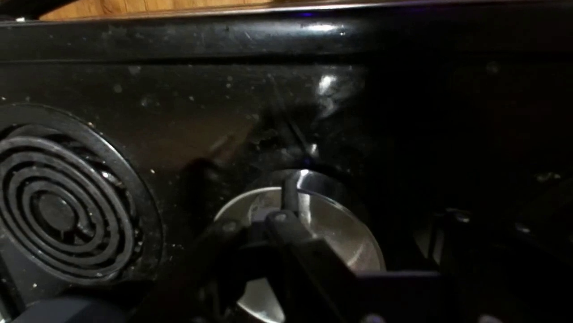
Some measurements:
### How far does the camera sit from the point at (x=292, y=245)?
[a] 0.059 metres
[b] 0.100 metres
b

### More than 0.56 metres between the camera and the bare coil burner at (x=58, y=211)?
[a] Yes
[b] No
b

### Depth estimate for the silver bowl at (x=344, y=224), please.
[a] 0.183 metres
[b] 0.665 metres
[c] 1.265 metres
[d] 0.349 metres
a

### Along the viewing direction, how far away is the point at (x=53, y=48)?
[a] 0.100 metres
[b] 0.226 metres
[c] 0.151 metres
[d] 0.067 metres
b

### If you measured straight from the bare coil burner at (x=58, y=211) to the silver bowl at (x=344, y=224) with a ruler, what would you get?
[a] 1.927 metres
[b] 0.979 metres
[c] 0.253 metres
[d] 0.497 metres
c

